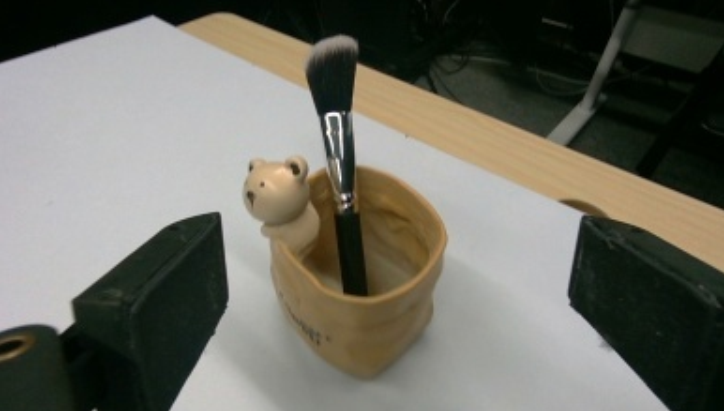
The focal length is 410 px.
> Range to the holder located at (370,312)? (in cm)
15.1 centimeters
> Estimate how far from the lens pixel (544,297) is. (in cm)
23.3 centimeters
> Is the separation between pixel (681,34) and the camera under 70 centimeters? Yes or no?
no
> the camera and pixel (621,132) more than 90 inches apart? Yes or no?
no
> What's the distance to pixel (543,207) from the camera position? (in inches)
11.1 inches
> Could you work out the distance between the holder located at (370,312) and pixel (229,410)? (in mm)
97 millimeters
